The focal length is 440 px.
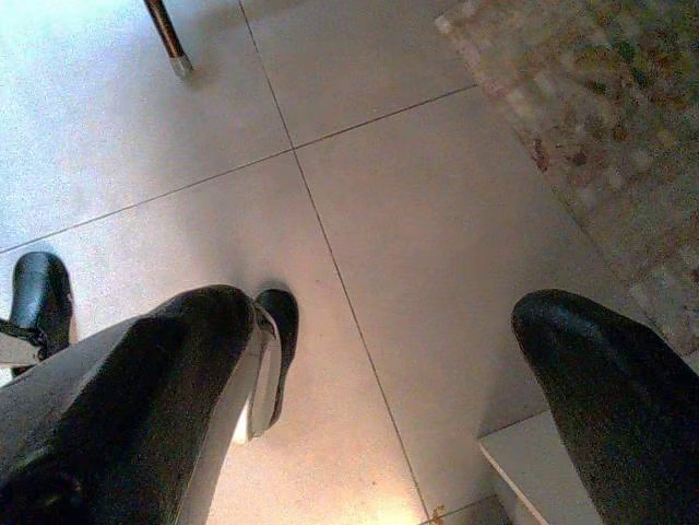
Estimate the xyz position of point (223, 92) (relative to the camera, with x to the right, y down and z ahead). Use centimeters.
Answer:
(-17.9, -23.6, 62.9)

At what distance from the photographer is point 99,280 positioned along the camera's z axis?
620 mm

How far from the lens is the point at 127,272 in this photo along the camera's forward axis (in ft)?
2.040

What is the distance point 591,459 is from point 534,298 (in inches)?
1.26

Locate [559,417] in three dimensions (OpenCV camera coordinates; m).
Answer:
(0.043, 0.032, 0.089)

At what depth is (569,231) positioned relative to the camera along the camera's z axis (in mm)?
657

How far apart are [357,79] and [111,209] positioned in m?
0.397

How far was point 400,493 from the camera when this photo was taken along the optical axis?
637 millimetres

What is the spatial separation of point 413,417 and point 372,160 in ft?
1.234

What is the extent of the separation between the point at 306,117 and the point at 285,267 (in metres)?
0.217

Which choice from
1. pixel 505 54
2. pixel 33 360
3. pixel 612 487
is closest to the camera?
pixel 612 487

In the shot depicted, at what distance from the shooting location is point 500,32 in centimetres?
65.7

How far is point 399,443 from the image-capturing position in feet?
2.089

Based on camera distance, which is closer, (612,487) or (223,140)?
(612,487)

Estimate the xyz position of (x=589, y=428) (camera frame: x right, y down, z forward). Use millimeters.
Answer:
(42, 30, 77)

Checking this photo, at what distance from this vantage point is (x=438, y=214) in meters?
0.642

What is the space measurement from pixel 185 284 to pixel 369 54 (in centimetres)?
42.6

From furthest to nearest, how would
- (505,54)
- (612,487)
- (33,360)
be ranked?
1. (505,54)
2. (33,360)
3. (612,487)

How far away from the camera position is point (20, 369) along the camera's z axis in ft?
1.912

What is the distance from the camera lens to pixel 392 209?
638mm

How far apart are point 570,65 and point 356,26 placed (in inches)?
12.91

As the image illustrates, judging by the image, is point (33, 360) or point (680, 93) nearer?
point (33, 360)
